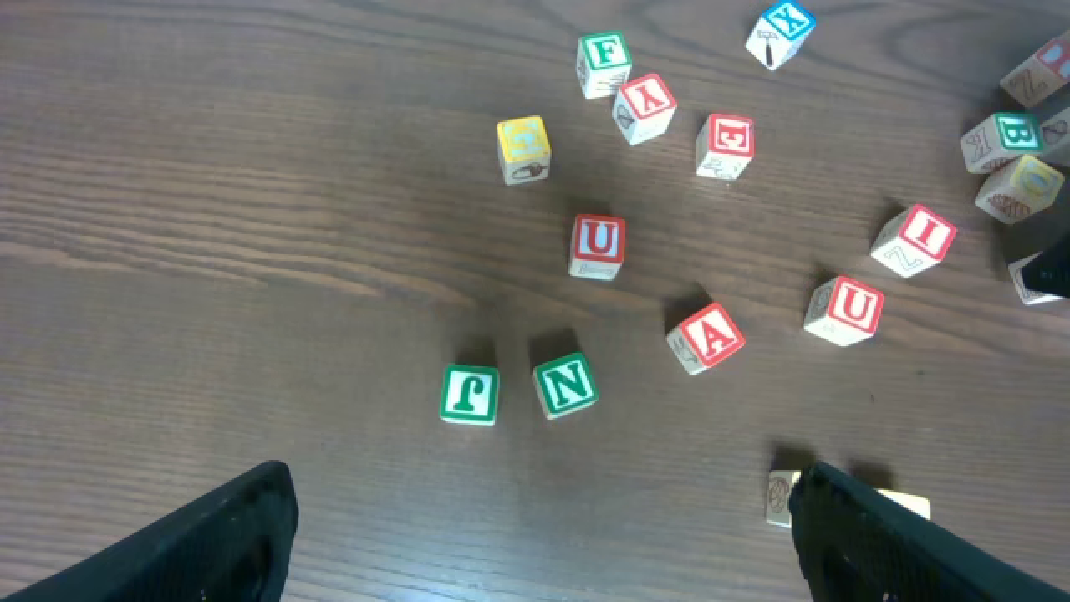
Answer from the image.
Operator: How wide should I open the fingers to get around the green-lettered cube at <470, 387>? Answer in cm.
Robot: 3.0 centimeters
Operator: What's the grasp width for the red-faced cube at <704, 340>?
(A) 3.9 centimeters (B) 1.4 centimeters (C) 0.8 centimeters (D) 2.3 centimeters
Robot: A
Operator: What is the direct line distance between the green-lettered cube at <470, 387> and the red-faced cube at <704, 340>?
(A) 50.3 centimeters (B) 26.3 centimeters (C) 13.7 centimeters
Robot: C
